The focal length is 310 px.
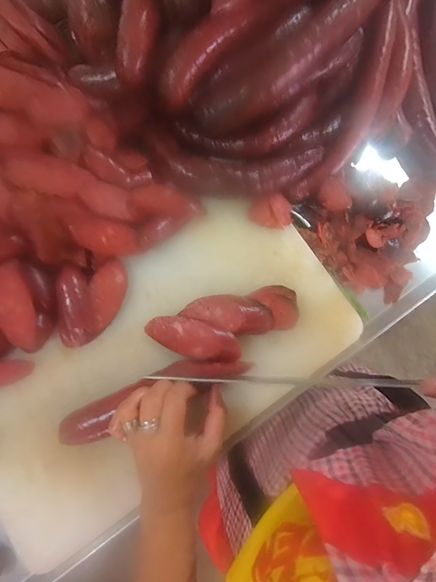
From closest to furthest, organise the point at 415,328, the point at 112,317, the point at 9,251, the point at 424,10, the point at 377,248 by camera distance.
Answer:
1. the point at 9,251
2. the point at 112,317
3. the point at 377,248
4. the point at 424,10
5. the point at 415,328

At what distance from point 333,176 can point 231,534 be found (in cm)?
45.0

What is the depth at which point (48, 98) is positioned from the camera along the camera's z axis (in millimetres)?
328

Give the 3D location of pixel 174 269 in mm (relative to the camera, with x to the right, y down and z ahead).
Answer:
(-53, -26, 370)

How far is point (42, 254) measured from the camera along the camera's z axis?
0.323m

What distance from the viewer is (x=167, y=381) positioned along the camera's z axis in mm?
289

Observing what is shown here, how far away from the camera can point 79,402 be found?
13.30 inches

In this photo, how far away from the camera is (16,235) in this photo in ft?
1.005

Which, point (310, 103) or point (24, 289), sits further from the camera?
point (310, 103)

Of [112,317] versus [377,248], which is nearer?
[112,317]

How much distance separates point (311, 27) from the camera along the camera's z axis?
311mm

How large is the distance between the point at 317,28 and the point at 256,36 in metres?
0.072

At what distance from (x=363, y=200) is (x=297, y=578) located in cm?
38.3

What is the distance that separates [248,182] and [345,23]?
0.623ft

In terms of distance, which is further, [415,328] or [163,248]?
[415,328]

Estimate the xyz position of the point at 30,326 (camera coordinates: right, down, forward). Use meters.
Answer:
(-0.198, 0.037, 0.325)

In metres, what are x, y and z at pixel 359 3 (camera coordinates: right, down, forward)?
(0.151, -0.306, 0.328)

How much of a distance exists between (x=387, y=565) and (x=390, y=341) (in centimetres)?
130.3

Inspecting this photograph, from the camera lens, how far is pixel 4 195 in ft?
0.992

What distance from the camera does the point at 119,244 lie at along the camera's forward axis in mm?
354

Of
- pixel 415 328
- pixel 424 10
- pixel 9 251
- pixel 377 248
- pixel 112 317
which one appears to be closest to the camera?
pixel 9 251

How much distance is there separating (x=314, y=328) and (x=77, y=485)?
314mm

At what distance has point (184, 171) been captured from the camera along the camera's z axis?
364 millimetres
